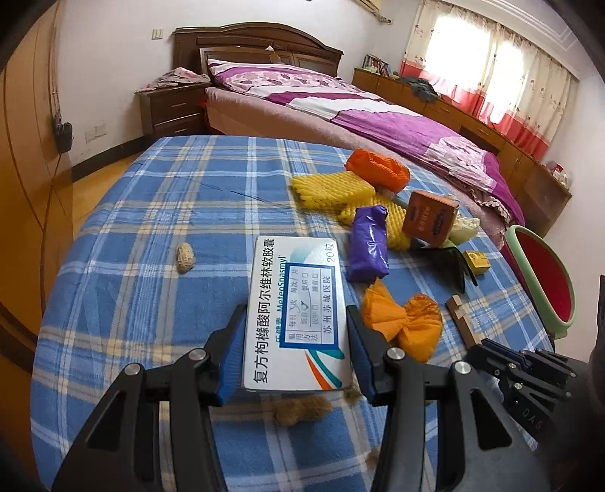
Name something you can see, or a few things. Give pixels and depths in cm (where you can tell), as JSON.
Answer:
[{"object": "medicine box", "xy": [297, 310], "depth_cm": 10.9}, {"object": "peanut", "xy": [303, 411], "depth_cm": 10.3}, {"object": "red bin", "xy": [545, 276]}]

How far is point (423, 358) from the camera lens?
129 millimetres

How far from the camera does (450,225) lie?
0.616 feet

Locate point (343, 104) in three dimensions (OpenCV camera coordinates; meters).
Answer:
(0.240, -0.810, 1.092)

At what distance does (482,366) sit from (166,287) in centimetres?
25.8

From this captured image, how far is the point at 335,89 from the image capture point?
160.4cm

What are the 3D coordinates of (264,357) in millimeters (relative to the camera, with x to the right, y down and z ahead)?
(-15, 46, 93)

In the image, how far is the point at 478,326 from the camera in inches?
6.87

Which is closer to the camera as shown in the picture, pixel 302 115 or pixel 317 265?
pixel 317 265

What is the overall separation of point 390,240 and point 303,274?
0.448 feet

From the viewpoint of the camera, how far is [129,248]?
0.166 metres

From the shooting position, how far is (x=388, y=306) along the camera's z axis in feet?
0.501

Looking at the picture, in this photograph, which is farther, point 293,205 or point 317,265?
point 293,205

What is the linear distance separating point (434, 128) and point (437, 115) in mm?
1530

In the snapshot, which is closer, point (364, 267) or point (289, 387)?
point (289, 387)

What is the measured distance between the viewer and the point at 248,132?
3.781ft

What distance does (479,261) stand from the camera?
0.723 feet

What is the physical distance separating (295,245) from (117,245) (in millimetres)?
167
